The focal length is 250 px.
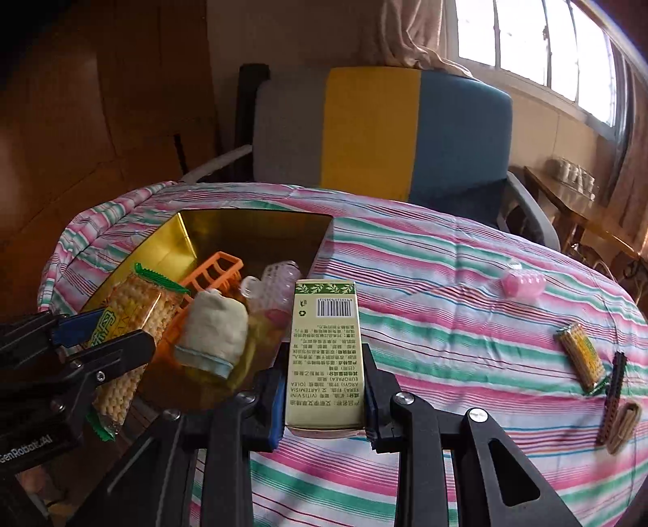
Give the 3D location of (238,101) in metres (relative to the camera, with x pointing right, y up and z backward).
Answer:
(-0.445, 0.959, -0.989)

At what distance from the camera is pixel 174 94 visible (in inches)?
35.20

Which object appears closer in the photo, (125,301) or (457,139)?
(125,301)

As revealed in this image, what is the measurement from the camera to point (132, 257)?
0.280m

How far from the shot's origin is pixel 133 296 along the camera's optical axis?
0.122m

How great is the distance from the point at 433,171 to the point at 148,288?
93.7cm

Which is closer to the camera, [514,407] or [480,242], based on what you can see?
[514,407]

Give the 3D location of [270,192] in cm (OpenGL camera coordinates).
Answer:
(-11.2, 19.5, -49.2)

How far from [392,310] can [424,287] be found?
0.193ft

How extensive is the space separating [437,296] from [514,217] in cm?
110.8

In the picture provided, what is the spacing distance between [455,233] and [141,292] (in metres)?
0.422

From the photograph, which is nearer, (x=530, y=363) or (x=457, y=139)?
(x=530, y=363)

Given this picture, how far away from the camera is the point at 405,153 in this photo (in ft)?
2.610

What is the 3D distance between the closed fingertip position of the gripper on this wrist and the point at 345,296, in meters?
0.033

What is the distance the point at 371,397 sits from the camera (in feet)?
0.275

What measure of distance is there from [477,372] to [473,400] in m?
0.033

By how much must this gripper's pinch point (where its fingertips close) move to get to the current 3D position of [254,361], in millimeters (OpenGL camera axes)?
(-64, -34, -89)

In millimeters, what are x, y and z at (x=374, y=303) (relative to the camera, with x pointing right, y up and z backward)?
(55, -20, -268)

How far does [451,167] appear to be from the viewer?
0.751 m

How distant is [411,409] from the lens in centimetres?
7.1

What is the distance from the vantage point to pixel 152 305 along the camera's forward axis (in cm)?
12.6

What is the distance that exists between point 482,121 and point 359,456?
1.012 m

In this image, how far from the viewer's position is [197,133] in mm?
1163

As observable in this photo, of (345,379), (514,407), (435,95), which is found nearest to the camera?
(345,379)

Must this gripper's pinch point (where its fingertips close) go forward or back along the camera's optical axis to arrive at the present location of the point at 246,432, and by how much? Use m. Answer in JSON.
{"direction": "back", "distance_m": 0.063}

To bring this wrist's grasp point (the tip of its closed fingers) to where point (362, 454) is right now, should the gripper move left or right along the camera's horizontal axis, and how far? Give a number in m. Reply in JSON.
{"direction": "right", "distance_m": 0.028}

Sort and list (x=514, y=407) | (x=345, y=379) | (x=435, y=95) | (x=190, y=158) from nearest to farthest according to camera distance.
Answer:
(x=345, y=379)
(x=514, y=407)
(x=435, y=95)
(x=190, y=158)
